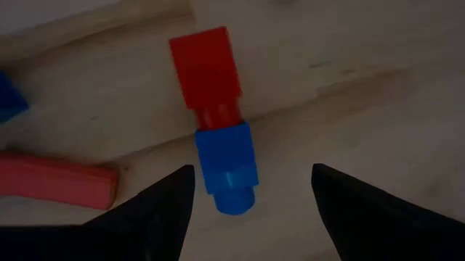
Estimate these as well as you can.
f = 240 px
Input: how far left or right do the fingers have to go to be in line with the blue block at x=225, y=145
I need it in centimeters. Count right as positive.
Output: -1.5
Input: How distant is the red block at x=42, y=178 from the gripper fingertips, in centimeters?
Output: 13.4
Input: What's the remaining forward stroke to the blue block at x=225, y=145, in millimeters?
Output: 27
